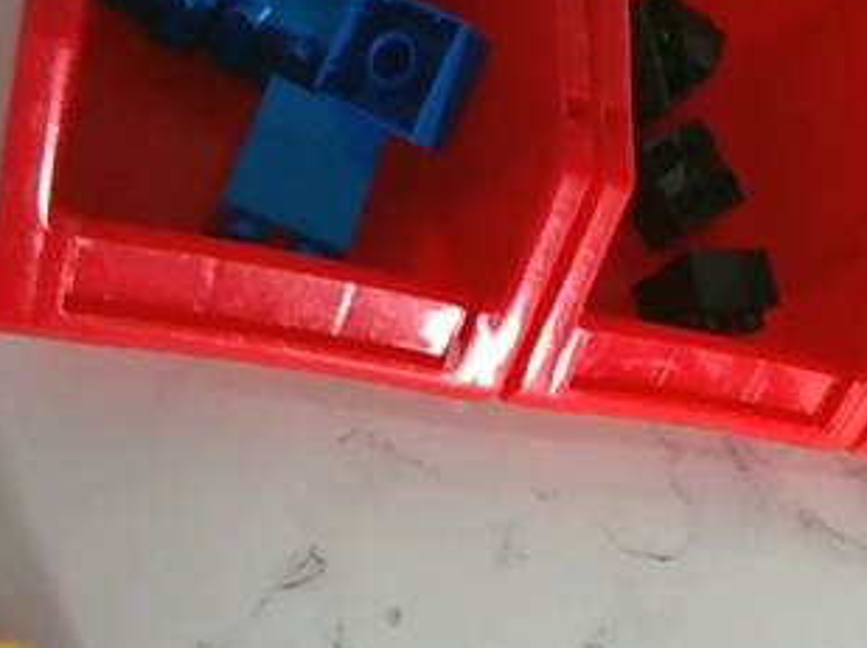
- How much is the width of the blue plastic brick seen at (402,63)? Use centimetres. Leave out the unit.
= 3.7
